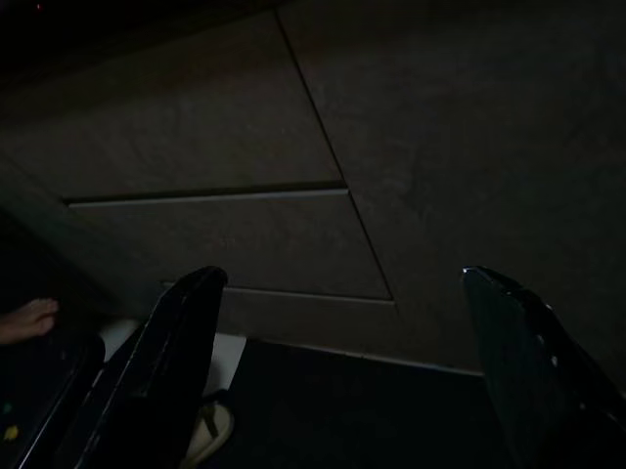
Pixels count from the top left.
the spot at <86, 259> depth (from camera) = 84 cm
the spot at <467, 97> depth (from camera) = 29 cm
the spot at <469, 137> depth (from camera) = 32 cm
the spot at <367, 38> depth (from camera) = 28 cm
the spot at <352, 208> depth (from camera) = 43 cm
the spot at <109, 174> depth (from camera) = 52 cm
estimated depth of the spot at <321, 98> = 33 cm
